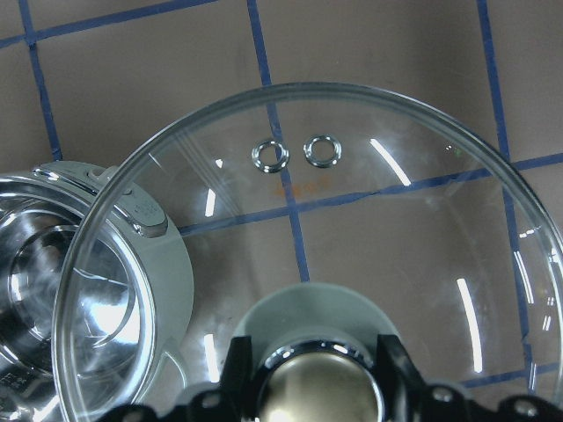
Which is farther out, the spot at (437,149) or the spot at (384,321)? Reply in plain English.
Between the spot at (384,321) and the spot at (437,149), the one that lies farther from the camera is the spot at (437,149).
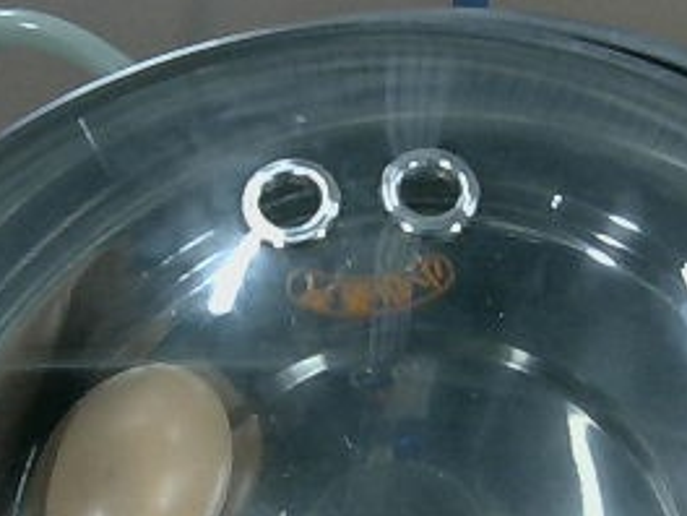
Which is farther out, the spot at (287,475) or the spot at (347,110)? Reply in plain English.
Between the spot at (347,110) and the spot at (287,475), the one that lies farther from the camera is the spot at (287,475).
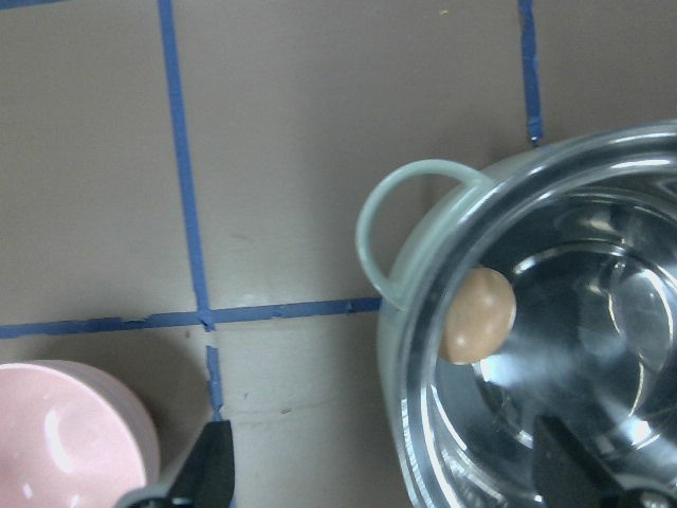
Which is farther out, the spot at (534,202) or the spot at (381,251)? Reply in plain English.
Between the spot at (381,251) and the spot at (534,202), the one that lies farther from the camera is the spot at (381,251).
